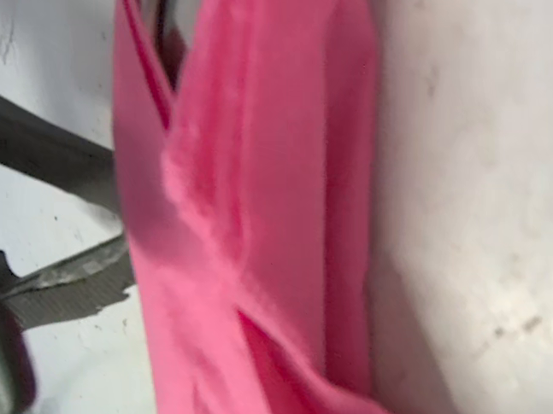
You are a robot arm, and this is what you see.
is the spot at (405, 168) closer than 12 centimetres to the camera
Yes.

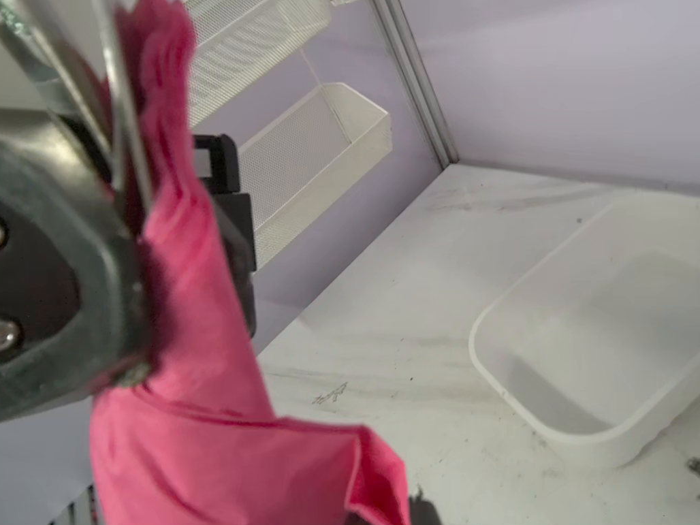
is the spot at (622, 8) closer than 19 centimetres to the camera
No.

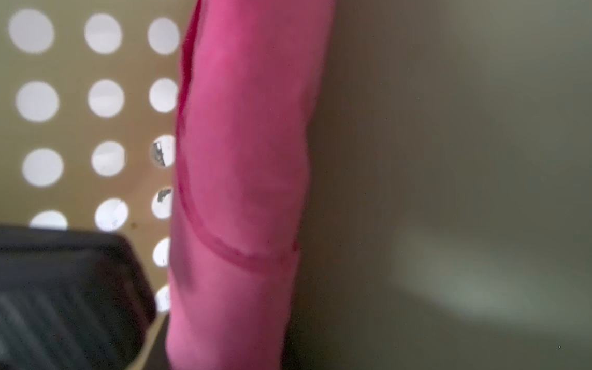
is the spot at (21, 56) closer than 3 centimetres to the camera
No.

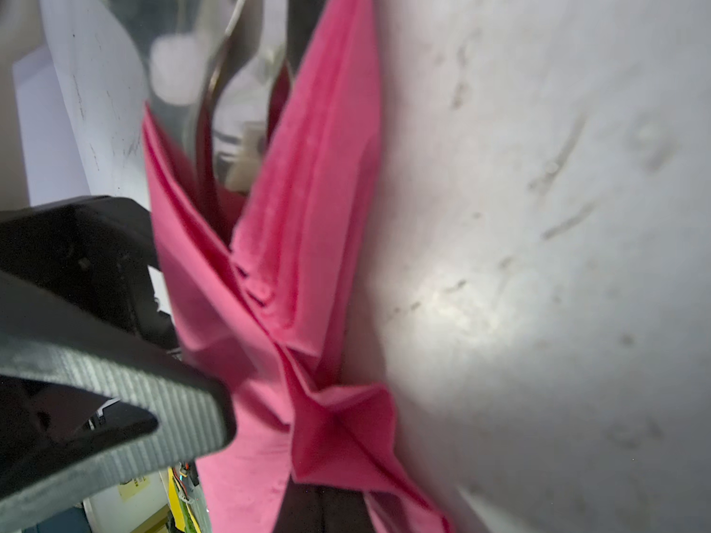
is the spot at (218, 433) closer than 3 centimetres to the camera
No.

